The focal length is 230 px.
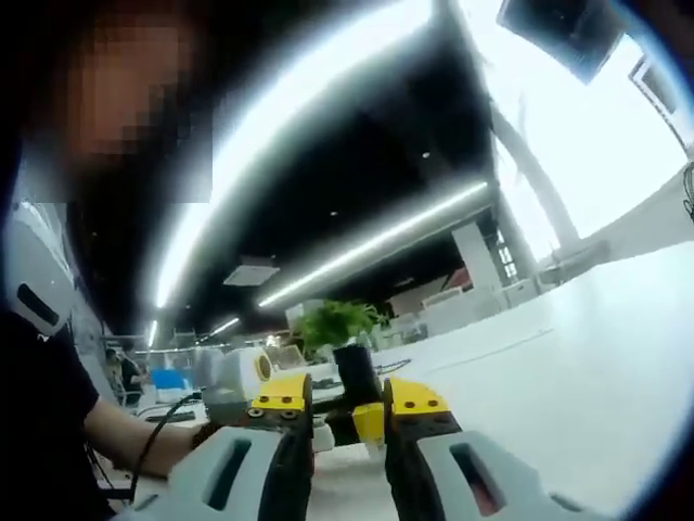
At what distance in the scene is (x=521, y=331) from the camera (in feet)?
1.460

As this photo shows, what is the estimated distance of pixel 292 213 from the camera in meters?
2.990

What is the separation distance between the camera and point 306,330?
3.007 feet

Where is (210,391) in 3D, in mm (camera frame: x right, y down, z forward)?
(-128, 108, 150)

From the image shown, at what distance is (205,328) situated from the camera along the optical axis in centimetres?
486.7

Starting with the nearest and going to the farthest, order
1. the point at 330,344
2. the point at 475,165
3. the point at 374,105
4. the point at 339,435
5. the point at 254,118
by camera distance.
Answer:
the point at 339,435 < the point at 330,344 < the point at 254,118 < the point at 374,105 < the point at 475,165

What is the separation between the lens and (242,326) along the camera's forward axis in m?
4.936

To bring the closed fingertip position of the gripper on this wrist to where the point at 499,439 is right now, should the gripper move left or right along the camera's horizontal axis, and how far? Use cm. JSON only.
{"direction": "right", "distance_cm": 11.4}

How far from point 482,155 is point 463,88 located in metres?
1.374

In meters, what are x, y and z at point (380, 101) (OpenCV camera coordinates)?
(0.225, -1.644, 1.821)

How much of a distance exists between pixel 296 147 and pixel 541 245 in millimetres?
3313

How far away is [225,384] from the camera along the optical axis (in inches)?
6.04

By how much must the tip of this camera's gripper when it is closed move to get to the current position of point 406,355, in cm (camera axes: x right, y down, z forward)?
(16.7, 26.2, 65.6)

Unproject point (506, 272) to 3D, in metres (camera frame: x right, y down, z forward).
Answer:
(3.435, 0.104, 4.476)

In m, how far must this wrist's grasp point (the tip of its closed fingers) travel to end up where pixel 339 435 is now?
0.077

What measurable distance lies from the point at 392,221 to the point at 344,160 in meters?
1.726

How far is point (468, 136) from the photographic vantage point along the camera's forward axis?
2.467m

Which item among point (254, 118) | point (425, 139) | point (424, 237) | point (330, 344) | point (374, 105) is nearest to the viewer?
point (330, 344)

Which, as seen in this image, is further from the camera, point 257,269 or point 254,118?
point 257,269

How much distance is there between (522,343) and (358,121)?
2.349 metres

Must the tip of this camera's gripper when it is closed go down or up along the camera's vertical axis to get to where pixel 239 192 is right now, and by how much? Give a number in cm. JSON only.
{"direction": "up", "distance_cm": 94.3}

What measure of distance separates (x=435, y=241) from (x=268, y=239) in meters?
3.629

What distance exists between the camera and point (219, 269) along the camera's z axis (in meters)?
3.541

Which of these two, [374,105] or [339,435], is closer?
[339,435]

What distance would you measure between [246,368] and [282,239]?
3.472 meters

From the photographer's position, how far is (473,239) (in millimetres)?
4650

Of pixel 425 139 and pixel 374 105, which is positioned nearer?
pixel 374 105
